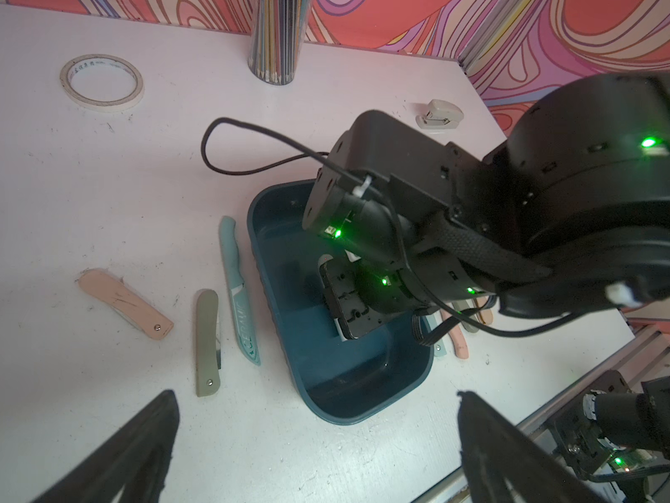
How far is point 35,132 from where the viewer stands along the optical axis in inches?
11.70

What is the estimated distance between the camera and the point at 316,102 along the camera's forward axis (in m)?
0.495

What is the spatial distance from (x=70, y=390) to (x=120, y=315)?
2.67 inches

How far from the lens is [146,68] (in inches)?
15.29

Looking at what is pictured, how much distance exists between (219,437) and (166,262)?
0.178 m

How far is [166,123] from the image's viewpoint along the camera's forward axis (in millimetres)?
366

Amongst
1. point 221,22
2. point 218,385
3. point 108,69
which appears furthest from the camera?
point 221,22

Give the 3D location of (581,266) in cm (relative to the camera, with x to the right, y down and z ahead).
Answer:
(9.6, 0.6, 11.8)

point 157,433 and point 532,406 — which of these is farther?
point 532,406

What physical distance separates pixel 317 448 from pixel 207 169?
13.26 inches

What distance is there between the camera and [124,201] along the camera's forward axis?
307 millimetres

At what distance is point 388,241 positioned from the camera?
0.501ft

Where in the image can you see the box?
[315, 397]

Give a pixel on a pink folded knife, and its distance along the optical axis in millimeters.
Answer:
(127, 302), 267 millimeters

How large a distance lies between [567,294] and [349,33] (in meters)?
0.673

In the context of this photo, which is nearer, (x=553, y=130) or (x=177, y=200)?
(x=553, y=130)

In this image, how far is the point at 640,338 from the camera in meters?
0.564

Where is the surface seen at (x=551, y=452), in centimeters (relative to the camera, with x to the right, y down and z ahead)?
(28.1, 24.6, 39.5)

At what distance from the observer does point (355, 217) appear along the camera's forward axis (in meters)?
0.144
